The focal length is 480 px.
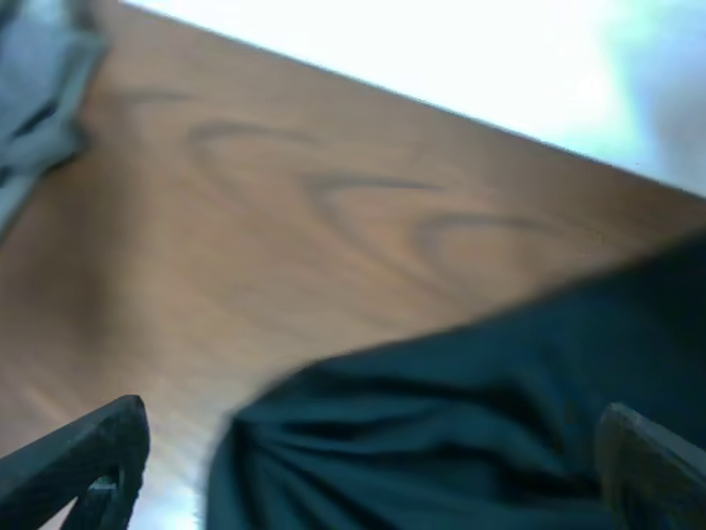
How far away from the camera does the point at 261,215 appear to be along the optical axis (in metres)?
0.383

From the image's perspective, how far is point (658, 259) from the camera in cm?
33.2

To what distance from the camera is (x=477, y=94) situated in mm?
349

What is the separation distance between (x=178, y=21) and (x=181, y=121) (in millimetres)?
103

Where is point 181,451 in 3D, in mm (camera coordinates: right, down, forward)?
(-122, 133, 346)

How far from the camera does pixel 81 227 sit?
1.320ft

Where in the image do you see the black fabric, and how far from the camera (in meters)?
[494, 427], 0.320 meters

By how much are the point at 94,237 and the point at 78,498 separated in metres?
0.361

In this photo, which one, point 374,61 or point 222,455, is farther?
point 374,61

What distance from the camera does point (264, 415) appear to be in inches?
13.49

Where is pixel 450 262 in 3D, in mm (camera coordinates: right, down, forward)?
(73, -2, 352)

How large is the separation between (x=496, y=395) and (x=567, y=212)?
144 millimetres

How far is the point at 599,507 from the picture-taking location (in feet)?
0.981

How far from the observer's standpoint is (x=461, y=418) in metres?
0.324

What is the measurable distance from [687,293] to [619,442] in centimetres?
30.3

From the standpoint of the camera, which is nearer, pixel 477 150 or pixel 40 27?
pixel 477 150

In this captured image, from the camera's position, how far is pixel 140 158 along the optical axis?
41.1cm

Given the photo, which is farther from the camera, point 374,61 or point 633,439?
point 374,61
